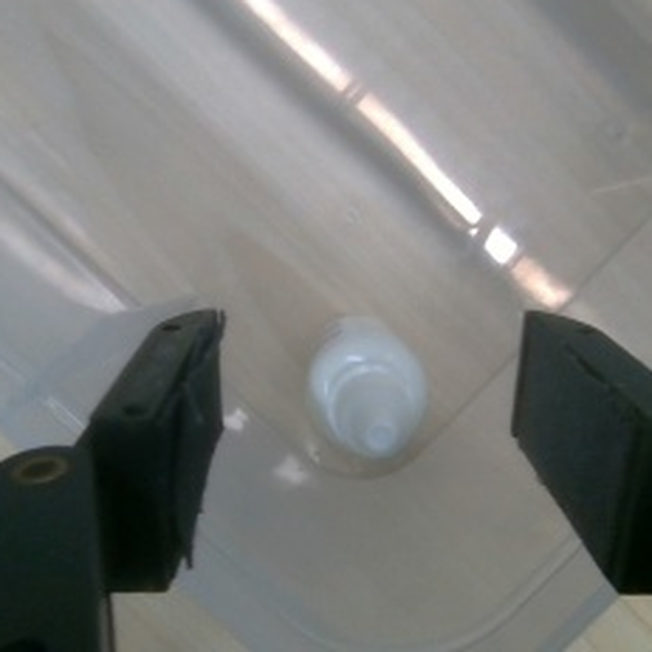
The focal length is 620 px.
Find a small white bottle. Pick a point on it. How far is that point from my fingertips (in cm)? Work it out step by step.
Where the fingertips would meet: pixel (360, 348), depth ≈ 11.2 cm
Small white bottle: pixel (365, 371), depth ≈ 20.8 cm
Ahead = object depth − fingertip depth = 20.8 − 11.2 = 9.6 cm
Right of the fingertips ≈ 0.9 cm
Down from the fingertips ≈ 1.3 cm
Total distance = √(ahead² + right² + down²) = √(9.6² + 0.9² + 1.3²) = 9.7 cm
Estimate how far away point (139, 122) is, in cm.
20.0
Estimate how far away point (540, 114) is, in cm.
20.1
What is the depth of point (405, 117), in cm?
20.1
